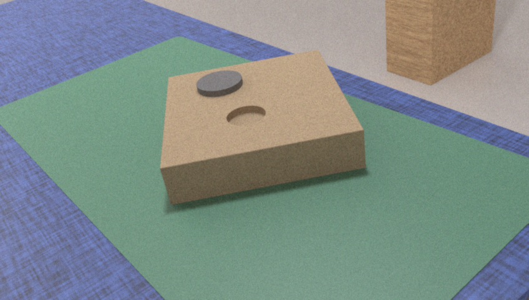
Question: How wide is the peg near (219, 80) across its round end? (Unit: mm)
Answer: 52 millimetres

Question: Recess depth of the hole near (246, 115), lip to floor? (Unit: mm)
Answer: 8 millimetres

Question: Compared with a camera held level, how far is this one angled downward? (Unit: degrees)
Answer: 32°

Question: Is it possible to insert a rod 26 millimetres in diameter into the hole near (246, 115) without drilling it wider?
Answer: Yes

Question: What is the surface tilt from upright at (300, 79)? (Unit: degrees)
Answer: 90°

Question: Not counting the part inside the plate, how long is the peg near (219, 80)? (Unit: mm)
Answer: 7 millimetres

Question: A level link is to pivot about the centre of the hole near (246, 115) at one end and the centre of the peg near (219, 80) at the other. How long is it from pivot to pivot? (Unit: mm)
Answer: 82 millimetres

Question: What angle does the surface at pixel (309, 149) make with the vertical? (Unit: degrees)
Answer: 0°

